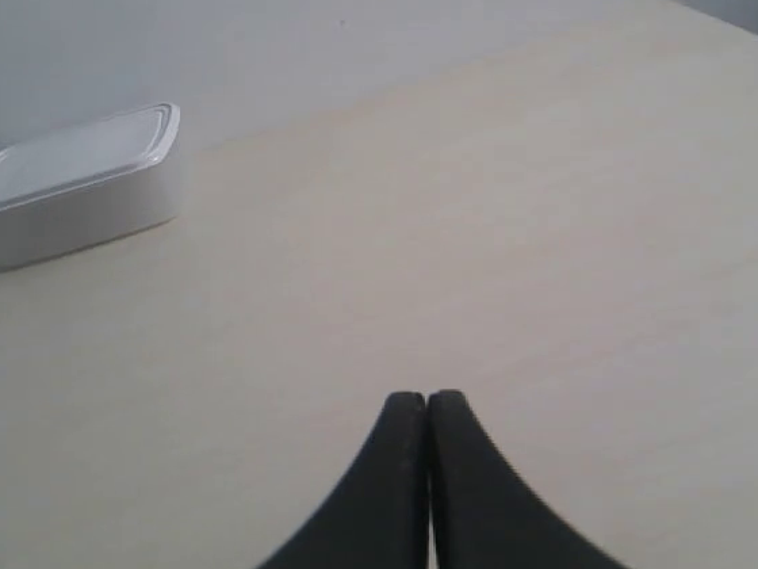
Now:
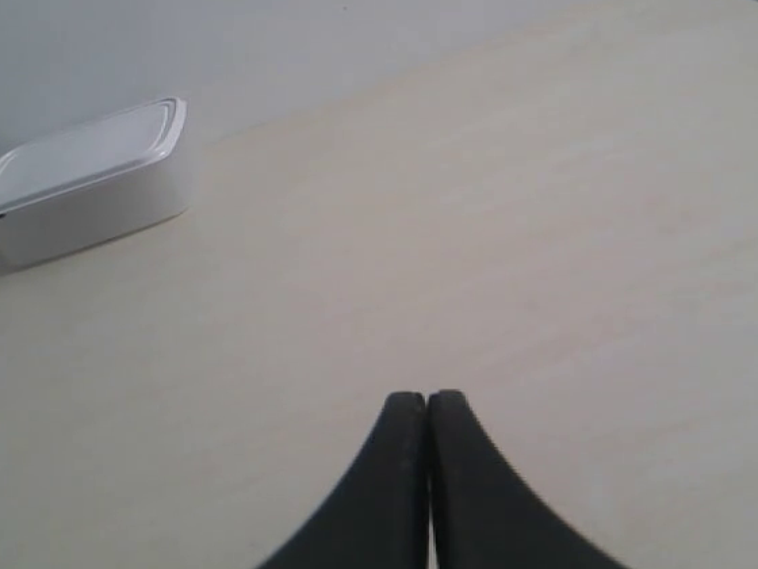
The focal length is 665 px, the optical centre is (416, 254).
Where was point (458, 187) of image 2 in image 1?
[452, 198]
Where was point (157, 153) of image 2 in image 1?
[151, 158]
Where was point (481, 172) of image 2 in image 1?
[475, 184]
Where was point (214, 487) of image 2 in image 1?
[207, 492]
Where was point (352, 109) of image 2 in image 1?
[347, 118]
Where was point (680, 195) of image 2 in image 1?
[672, 211]
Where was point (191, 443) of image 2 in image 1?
[183, 448]
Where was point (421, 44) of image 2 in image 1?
[416, 56]
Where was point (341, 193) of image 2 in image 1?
[336, 201]
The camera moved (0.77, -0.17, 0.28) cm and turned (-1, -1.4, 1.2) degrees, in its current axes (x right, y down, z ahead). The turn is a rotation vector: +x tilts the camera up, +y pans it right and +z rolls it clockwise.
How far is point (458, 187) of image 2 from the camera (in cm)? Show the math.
Same point in image 1: (452, 198)
Lens distortion: small
With the camera's turn undone = (452, 198) rotated by (1, 1.4, -1.2) degrees = (467, 185)
Parallax in x = 467 − 458 = 9 px, too small to triangulate
Depth ≈ 49.0 cm
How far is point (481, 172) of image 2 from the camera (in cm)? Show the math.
Same point in image 1: (475, 184)
Lens distortion: small
With the camera's turn undone = (475, 184) rotated by (1, 1.4, -1.2) degrees = (490, 171)
Parallax in x = 490 − 481 = 9 px, too small to triangulate
Depth ≈ 49.8 cm
